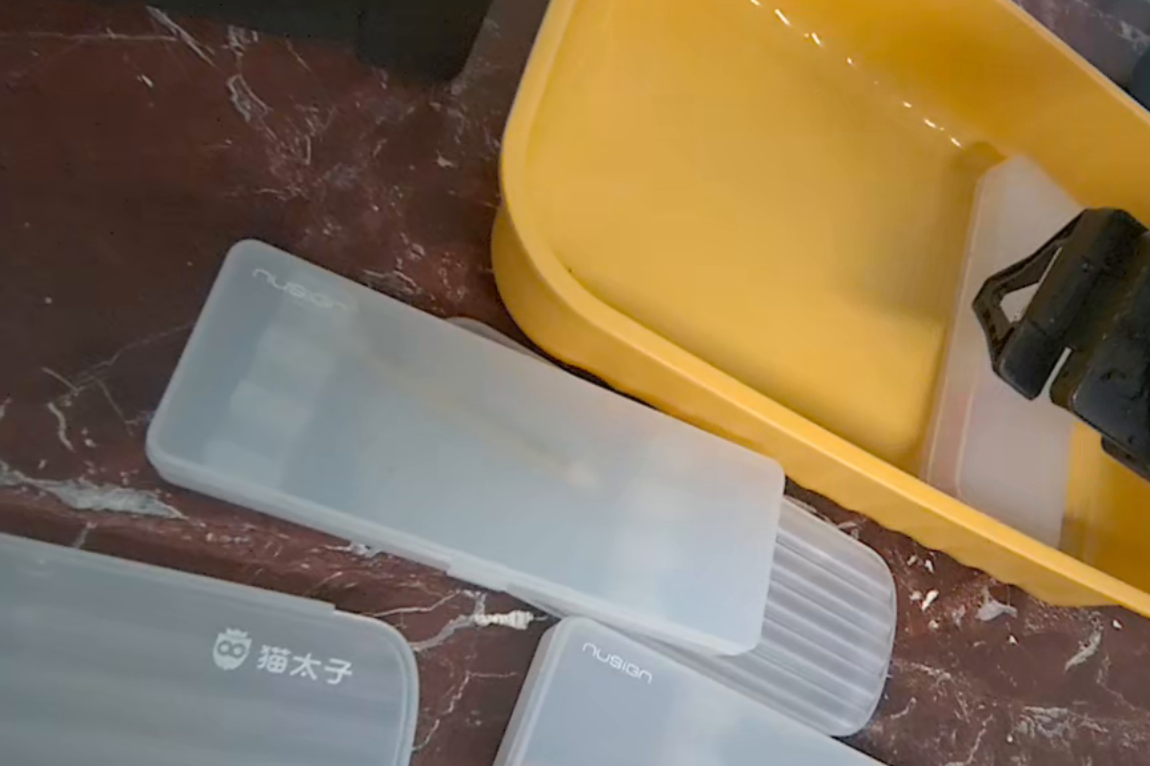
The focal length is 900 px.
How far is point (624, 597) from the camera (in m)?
0.293
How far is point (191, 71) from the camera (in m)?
0.315
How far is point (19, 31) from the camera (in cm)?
29.3
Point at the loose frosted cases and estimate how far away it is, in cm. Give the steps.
Pixel: (465, 454)
Edges: (182, 351), (773, 560)
Span in the image = sqrt((773 - 182)^2 + (560 - 351)^2) = 627 px
Physical span ≈ 19.5 cm
Depth = focal length * physical span / span in the image = 900 * 19.5 / 627 = 28.0 cm
